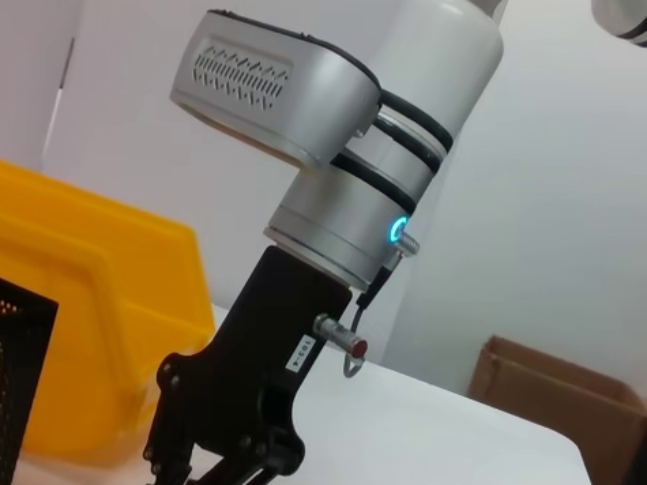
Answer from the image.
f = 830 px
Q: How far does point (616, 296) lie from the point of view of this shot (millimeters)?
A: 2732
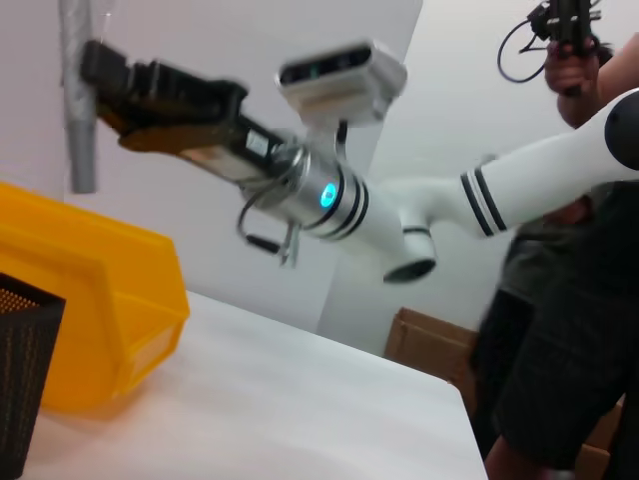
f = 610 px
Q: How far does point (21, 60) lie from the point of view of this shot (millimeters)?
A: 678
